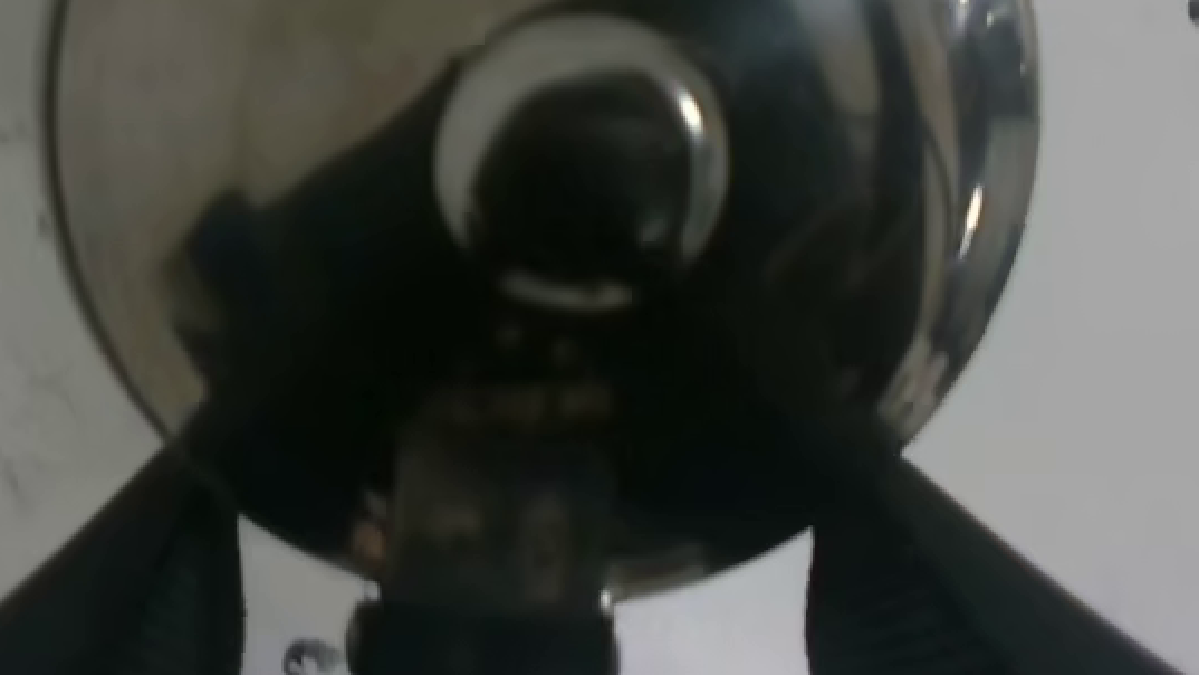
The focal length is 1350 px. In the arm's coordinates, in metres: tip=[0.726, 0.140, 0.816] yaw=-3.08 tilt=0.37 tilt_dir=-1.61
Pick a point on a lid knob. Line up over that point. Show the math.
Lid knob: pixel (579, 164)
Going straight down, the gripper lands at: (534, 490)
Gap right in the image ≈ 0.001 m
Gap up in the image ≈ 0.031 m
Image right, in the arm's axes = (cos(yaw), sin(yaw)) = (cos(-3.08), sin(-3.08)) = (-0.998, -0.062)
Image up, in the arm's axes = (-sin(yaw), cos(yaw)) = (0.062, -0.998)
Move = gap right * image right + gap up * image up = 0.001 * (-0.998, -0.062) + 0.031 * (0.062, -0.998) = (0.001, -0.031) m
New position = tip + move = (0.726, 0.140) + (0.001, -0.031) = (0.727, 0.109) m
Length of the move = sqrt(0.001^2 + (-0.031)^2) = 0.031 m
Already lined up (within 0.02 m)? 0.031 >= 0.02, so no
